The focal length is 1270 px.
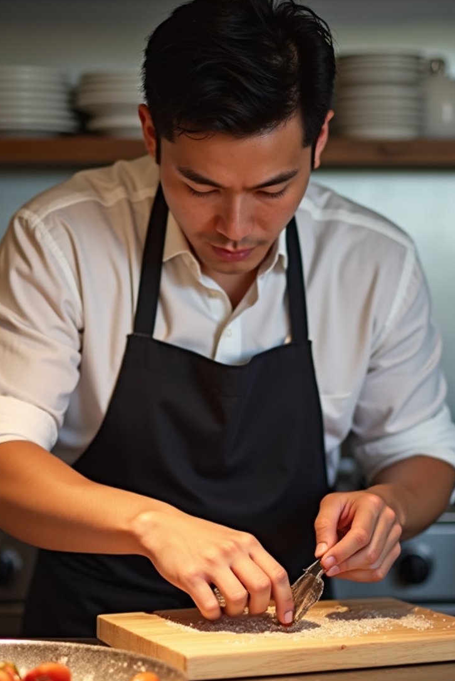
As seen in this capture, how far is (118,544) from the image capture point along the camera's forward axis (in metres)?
1.51

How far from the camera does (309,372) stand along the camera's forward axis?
191 cm

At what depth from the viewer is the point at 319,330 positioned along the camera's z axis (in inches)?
76.7

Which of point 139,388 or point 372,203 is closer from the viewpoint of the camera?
point 139,388

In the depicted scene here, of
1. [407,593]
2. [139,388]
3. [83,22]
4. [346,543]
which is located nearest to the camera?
[346,543]

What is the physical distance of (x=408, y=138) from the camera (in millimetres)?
2800

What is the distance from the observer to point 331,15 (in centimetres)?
307

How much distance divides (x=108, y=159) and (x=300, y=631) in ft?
5.08

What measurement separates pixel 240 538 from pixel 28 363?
0.49m

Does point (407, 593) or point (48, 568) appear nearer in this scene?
point (48, 568)

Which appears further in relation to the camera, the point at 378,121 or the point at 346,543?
the point at 378,121

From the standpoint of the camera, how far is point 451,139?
282 cm

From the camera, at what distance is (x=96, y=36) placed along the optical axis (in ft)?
10.0

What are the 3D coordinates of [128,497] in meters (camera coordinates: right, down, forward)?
(-0.12, 0.19, 1.51)

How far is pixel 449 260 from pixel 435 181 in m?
0.20

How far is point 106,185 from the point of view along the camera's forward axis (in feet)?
6.47

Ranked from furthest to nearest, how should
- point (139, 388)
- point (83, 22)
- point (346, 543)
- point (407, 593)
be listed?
1. point (83, 22)
2. point (407, 593)
3. point (139, 388)
4. point (346, 543)

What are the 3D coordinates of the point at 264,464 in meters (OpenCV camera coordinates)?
(0.06, 0.18, 1.88)

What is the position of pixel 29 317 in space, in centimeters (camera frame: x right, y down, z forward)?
(-28, -3, 178)

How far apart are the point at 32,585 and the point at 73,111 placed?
1295mm

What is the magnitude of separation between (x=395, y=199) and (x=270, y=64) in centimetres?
157

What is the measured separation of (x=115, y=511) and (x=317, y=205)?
73cm

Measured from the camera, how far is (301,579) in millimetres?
1517
